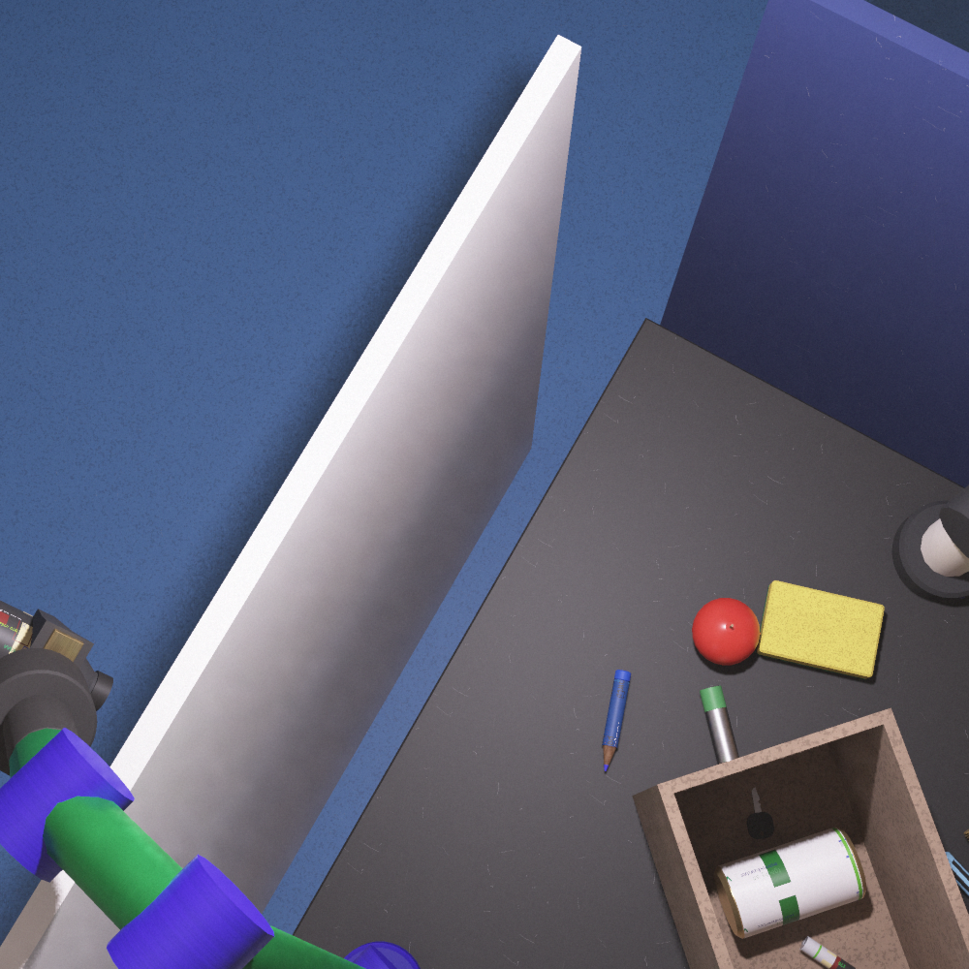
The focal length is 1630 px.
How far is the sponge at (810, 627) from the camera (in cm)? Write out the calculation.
Physical size ≈ 10.9 cm
Opposite edges: (763, 617), (877, 643)
Size in the image = √((877 − 763)² + (643 − 617)²) = 117 px
Distance from the camera = focal length × physical size / size in the image = 1630 × 10.9 / 117 = 151.9 cm
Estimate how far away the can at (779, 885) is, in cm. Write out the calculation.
Physical size ≈ 12.6 cm
Opposite edges: (722, 905), (858, 859)
Size in the image = √((858 − 722)² + (905 − 859)²) = 144 px
Distance from the camera = focal length × physical size / size in the image = 1630 × 12.6 / 144 = 142.6 cm
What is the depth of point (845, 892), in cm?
143.8
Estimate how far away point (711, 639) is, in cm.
149.7
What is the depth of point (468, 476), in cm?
188.5
